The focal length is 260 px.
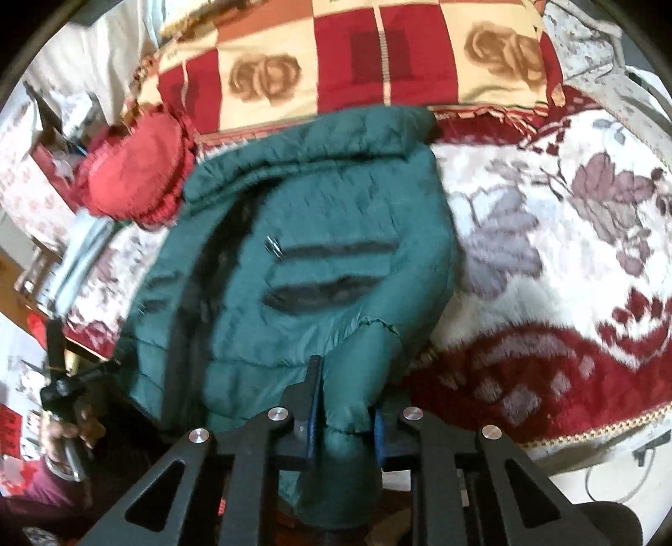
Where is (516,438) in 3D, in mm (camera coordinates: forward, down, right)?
(128, 97, 123)

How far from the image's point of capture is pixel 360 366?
96mm

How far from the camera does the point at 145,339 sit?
260 mm

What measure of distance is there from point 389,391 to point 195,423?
21.5cm

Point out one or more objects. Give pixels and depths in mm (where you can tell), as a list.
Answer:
- collar (348, 130): 282 mm
- checked pillow (357, 54)

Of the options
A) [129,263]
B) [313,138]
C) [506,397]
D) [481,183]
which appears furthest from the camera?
[129,263]

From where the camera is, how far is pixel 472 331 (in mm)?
162

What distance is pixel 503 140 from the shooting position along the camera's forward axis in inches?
11.76

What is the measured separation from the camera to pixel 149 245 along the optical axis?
0.556m

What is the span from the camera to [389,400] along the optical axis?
0.293ft

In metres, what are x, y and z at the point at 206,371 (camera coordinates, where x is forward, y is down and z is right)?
(0.200, 0.065, -0.116)

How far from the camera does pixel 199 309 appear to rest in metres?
0.239

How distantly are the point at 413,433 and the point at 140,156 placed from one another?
85.1 centimetres

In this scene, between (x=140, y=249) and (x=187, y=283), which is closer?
(x=187, y=283)

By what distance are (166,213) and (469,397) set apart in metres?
0.784

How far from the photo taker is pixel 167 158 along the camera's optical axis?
0.527 meters

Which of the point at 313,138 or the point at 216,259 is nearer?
the point at 216,259

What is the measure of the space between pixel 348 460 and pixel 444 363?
11.0 cm
